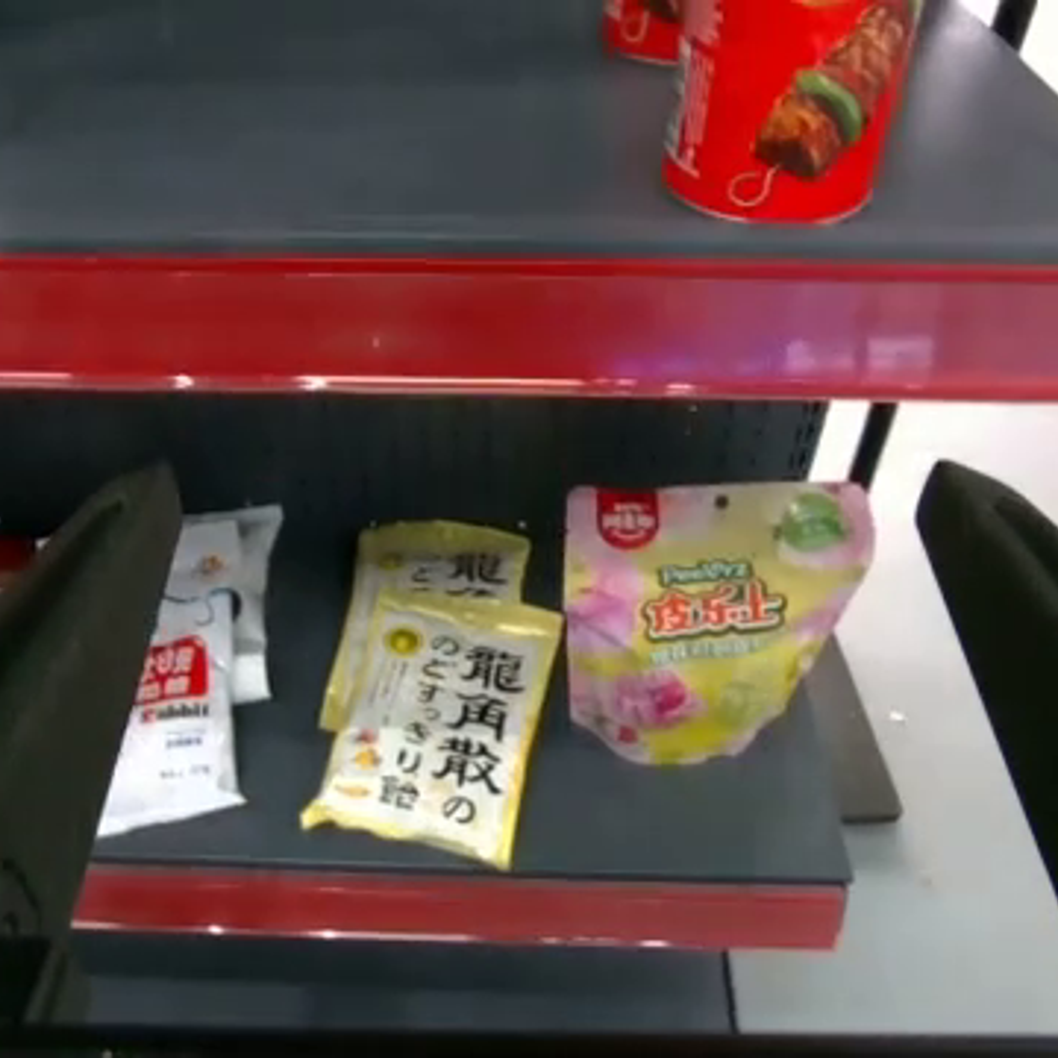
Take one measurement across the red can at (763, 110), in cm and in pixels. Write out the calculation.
Real size ≈ 6.0 cm
Endpoints: (677, 110), (894, 110)
Size in pixels = 894 - 677 = 217 px
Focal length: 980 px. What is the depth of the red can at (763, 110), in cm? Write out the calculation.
Distance from the camera = focal length × real size / size in pixels = 980 × 6.0 / 217 = 27.1 cm
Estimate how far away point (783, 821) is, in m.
0.632
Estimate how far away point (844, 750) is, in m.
1.233
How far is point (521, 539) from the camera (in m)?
0.779
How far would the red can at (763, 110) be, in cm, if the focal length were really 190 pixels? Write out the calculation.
Distance from the camera = focal length × real size / size in pixels = 190 × 6.0 / 217 = 5.3 cm
